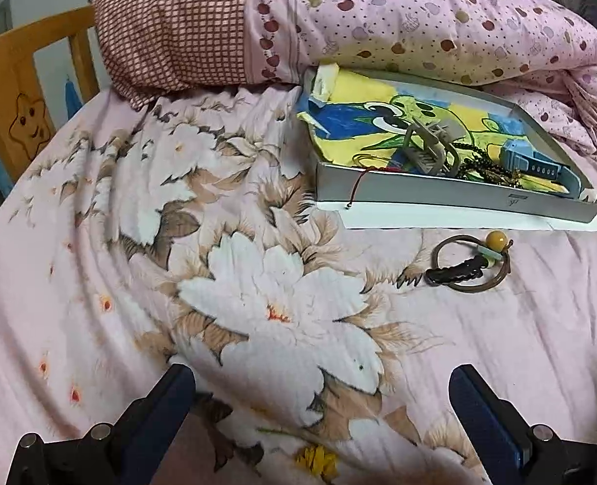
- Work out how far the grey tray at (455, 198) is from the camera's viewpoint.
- Roughly 230mm
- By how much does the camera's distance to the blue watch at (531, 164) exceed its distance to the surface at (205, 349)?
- Roughly 106mm
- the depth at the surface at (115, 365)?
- Roughly 132mm
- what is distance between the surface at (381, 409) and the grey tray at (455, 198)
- Roughly 183mm
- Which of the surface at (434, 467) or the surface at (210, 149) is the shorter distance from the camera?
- The surface at (434, 467)
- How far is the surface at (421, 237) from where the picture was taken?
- Roughly 212mm
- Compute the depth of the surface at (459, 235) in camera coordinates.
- Roughly 205mm
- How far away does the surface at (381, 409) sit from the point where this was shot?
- Roughly 128mm
